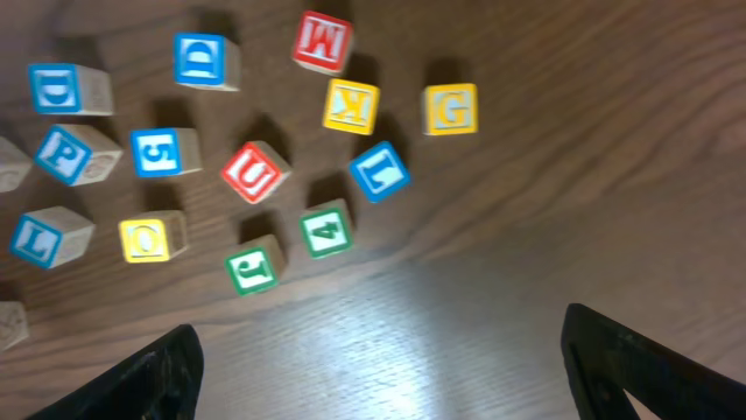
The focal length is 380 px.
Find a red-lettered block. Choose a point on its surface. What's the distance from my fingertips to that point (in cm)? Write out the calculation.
Where the fingertips would meet: at (368, 347), depth ≈ 9.5 cm
Red-lettered block: at (258, 169), depth ≈ 24.6 cm
Forward = object depth - fingertip depth = 24.6 - 9.5 = 15.1 cm
Right of the fingertips ≈ -7.2 cm
Down from the fingertips ≈ -6.0 cm
Straight-line distance = sqrt(forward^2 + right^2 + down^2) = sqrt(15.1^2 + (-7.2)^2 + (-6.0)^2) = 17.8 cm
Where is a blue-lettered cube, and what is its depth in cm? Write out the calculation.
Pixel: (71, 88)
Edges: (70, 64), (70, 113)
Size in the image = 113 - 64 = 49 px
True size ≈ 3.0 cm
Distance = focal length * true size / size in the image = 380 * 3.0 / 49 = 23.3 cm
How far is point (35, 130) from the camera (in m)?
0.273
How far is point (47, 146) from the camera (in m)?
0.245
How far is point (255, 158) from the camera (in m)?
0.245
